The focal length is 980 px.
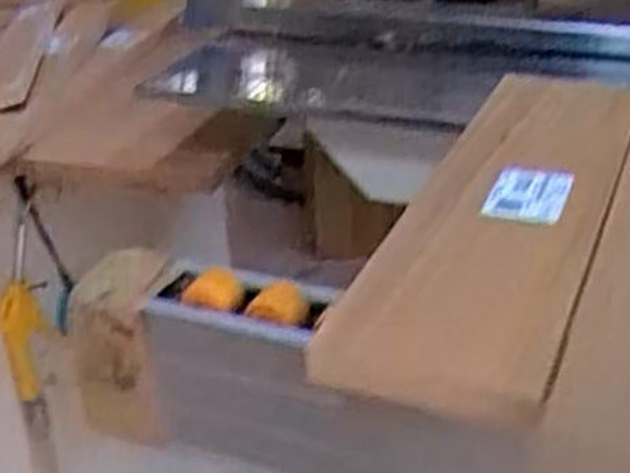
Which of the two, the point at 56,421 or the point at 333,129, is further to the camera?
the point at 56,421

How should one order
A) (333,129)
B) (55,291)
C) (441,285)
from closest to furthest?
(441,285)
(333,129)
(55,291)

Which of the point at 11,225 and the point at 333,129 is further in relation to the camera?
the point at 11,225

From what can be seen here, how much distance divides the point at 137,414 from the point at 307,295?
0.12 metres

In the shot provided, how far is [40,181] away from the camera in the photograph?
0.90 meters

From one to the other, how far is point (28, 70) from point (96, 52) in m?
0.10

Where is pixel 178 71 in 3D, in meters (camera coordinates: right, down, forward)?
(-0.125, -0.151, 0.894)

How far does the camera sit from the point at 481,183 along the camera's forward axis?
1.855 ft

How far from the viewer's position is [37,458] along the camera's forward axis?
106.4cm

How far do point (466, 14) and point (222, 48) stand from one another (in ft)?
0.72

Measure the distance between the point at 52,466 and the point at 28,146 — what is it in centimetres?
39.9

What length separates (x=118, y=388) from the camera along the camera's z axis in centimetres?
53.3

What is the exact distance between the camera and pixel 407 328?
0.43m

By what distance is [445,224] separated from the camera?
0.53 m

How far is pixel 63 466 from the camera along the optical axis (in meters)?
1.07

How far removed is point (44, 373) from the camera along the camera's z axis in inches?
40.01

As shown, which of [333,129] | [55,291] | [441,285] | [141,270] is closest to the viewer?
[441,285]

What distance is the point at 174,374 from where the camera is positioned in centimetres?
51.7

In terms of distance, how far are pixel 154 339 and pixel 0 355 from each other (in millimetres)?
541

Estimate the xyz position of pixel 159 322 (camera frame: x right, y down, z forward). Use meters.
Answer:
(-0.081, 0.045, 0.505)

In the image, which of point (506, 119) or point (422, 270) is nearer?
point (422, 270)

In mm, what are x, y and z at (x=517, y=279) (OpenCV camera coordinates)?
(96, 20, 474)

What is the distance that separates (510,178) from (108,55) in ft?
2.20
